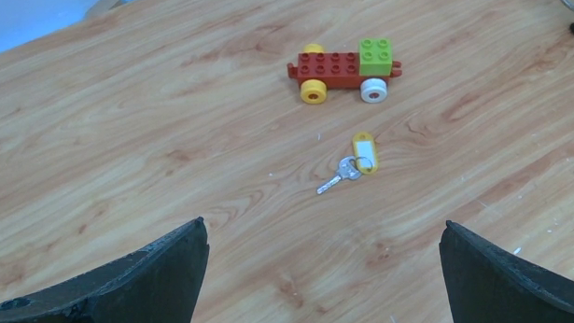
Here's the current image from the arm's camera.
With the toy car near (344, 66) as the reference, is the pale yellow tag near (364, 152) down or up on screen? Answer: down
Relative to the gripper, is the toy car near (344, 66) on the left side? Answer: No
